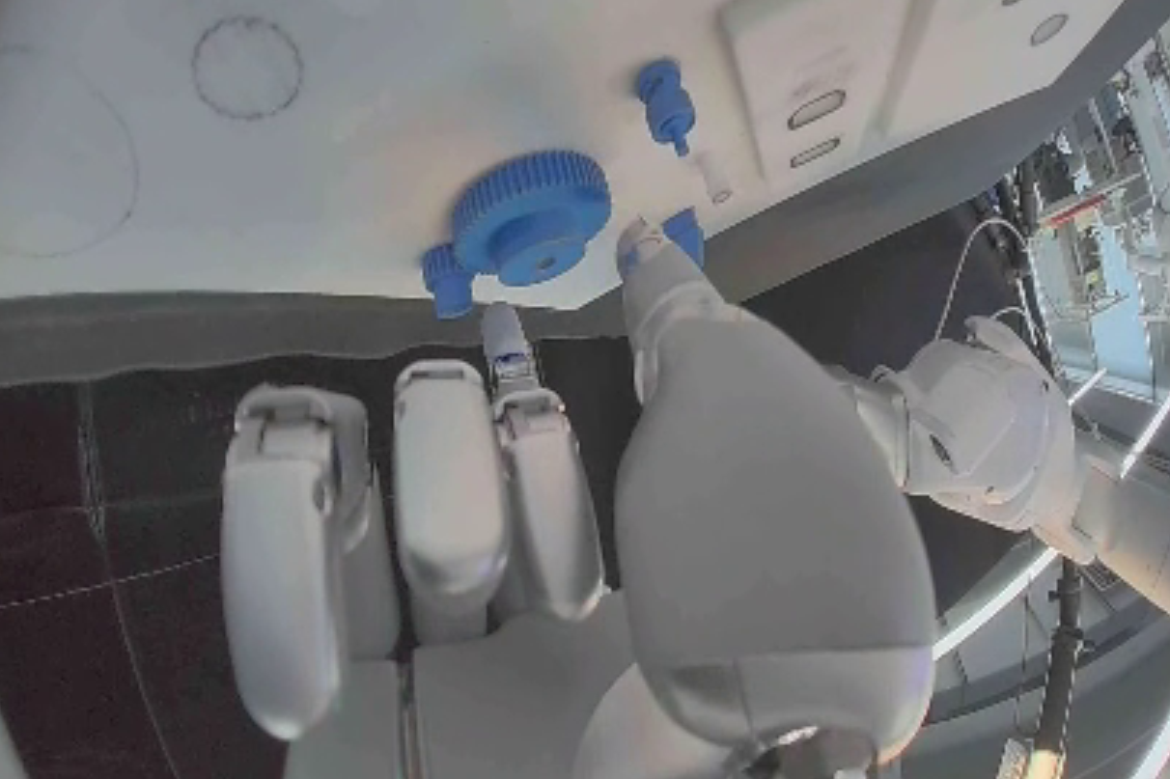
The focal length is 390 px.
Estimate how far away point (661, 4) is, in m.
0.081
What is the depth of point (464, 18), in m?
0.068
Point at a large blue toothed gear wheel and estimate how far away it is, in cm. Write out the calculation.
Location: (528, 221)
Opposite edges: (454, 239), (608, 200)
Apparent size = √((608 - 454)² + (239 - 200)²) = 159 px
True size ≈ 5.7 cm
Distance from the camera = focal length × true size / apparent size = 390 × 5.7 / 159 = 14.0 cm
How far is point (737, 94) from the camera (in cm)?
12.3
